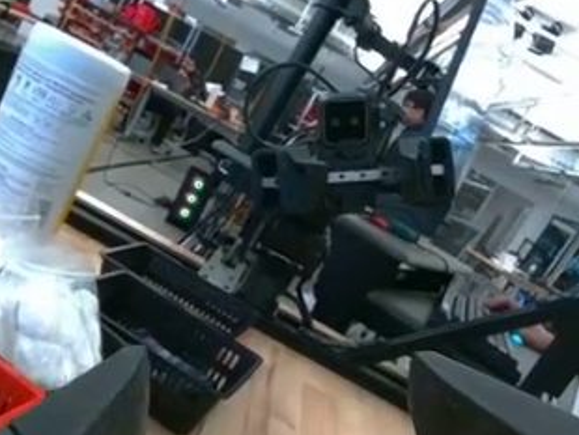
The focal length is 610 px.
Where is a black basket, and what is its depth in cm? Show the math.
Pixel: (210, 297)
Opposite edges: (107, 250), (254, 320)
Apparent span = sqrt((254 - 107)**2 + (320 - 250)**2) = 163 px
Real span ~ 14.3 cm
Depth = focal length * real span / apparent span = 610 * 14.3 / 163 = 53.5 cm
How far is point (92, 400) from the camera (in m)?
0.08
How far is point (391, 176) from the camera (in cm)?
52.7
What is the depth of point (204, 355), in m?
0.46
